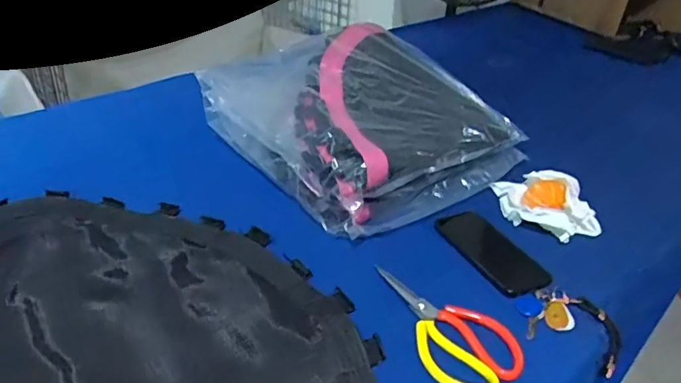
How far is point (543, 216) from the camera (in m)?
0.76
